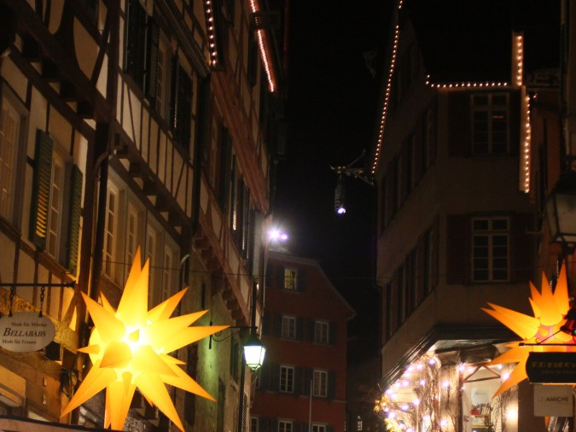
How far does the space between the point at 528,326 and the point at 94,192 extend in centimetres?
584

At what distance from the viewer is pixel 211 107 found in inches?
1006

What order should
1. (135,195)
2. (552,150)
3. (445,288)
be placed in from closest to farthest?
(135,195) < (552,150) < (445,288)

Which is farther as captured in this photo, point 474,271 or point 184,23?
point 474,271

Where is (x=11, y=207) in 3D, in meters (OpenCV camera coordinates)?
(-2.99, -0.09, 14.45)

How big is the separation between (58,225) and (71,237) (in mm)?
266

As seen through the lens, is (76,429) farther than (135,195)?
No

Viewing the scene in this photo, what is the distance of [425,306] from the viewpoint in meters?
31.9

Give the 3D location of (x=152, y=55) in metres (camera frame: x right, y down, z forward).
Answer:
(-2.09, -2.48, 20.58)

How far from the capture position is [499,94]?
31849 mm

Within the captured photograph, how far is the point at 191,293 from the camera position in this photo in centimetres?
2475

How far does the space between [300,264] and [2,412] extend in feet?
152

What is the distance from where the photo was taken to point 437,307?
30761mm

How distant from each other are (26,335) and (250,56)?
20.0m

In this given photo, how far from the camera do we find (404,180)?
35.3m

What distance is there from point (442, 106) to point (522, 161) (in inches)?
203

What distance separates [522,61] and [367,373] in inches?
1434

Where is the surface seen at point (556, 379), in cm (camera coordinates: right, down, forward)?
(311, 189, 1518)

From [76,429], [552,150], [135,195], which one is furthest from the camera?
[552,150]

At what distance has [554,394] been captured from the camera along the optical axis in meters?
22.0

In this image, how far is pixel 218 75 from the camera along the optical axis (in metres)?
26.6

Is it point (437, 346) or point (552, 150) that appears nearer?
point (552, 150)

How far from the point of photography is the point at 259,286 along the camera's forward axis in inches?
1424
